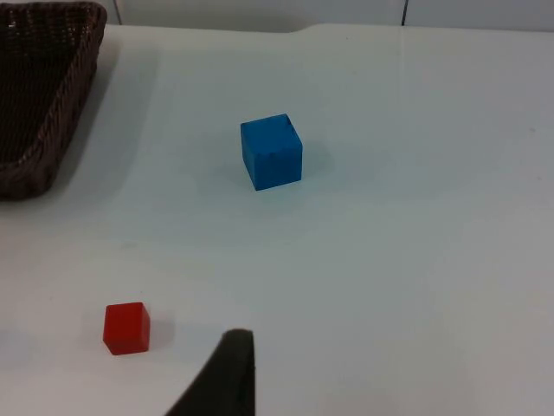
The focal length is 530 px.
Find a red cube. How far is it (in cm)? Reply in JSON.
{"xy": [126, 328], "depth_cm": 40.0}
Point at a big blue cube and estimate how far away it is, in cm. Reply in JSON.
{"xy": [270, 152], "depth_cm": 49.4}
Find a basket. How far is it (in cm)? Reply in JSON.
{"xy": [39, 96], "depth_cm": 62.6}
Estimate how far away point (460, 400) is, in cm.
38.9
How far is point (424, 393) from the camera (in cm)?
39.3
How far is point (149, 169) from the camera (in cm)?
55.4
